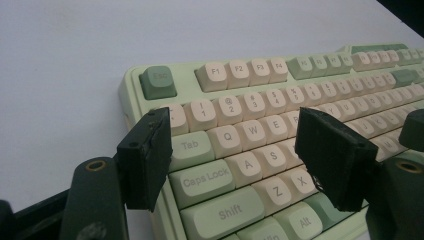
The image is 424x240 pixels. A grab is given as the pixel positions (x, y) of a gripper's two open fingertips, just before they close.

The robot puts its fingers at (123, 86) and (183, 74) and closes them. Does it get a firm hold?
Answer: Yes

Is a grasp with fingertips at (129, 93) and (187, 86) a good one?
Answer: Yes

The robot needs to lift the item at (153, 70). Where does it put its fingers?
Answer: [[124, 88], [188, 81]]

